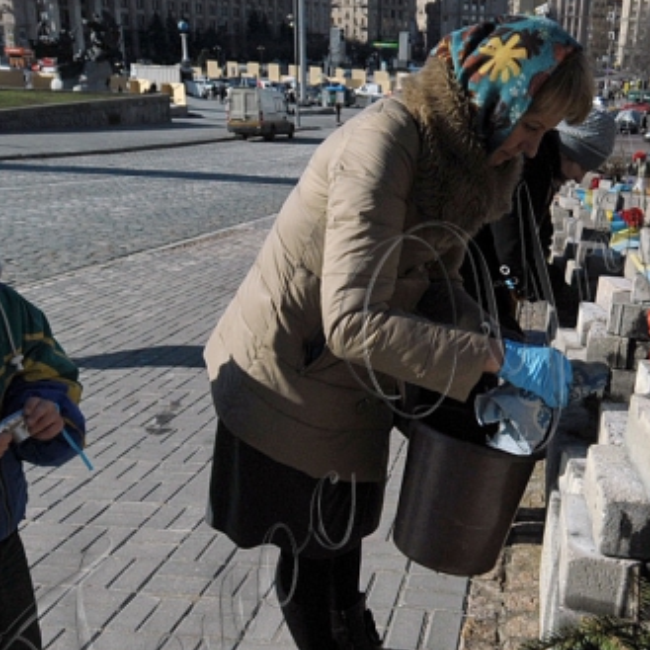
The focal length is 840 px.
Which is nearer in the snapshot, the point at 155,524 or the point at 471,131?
the point at 471,131

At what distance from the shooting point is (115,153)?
22.7 meters

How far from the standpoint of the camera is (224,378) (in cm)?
239

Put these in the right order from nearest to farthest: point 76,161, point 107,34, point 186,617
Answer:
point 186,617 < point 76,161 < point 107,34

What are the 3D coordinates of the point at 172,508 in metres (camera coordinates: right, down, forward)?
(-0.76, 0.93, 4.30)

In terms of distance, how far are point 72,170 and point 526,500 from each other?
1644 centimetres

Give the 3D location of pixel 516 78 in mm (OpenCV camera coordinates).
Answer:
(443, -569, 1913)

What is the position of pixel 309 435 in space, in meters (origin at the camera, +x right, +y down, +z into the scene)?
(-0.04, 0.31, 2.30)

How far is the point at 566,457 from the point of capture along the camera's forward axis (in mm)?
3488

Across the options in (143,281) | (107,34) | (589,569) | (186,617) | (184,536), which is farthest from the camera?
(107,34)

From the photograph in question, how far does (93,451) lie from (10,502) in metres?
2.84

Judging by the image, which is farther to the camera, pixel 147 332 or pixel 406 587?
pixel 147 332

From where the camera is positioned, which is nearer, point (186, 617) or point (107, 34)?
point (186, 617)

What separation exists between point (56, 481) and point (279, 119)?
86.3ft

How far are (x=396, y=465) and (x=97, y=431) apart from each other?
186 centimetres

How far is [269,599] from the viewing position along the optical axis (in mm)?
3533

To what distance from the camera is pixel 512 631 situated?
3.24 meters

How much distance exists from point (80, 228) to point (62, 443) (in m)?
10.4

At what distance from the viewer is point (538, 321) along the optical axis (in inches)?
207

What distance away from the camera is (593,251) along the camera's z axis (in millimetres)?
6141

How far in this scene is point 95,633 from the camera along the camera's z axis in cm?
328

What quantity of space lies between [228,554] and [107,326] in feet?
13.5

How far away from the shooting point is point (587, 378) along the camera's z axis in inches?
141
